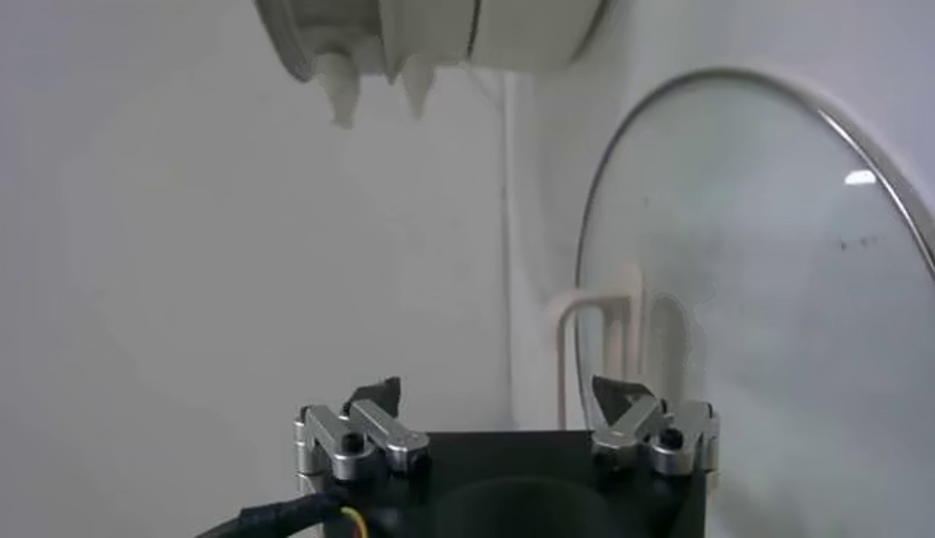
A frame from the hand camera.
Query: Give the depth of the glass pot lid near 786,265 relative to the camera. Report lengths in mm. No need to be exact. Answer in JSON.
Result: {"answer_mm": 182}
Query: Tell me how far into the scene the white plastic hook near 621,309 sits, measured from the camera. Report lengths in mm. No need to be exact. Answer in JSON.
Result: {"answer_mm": 314}
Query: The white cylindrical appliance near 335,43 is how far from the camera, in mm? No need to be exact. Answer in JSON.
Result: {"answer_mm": 309}
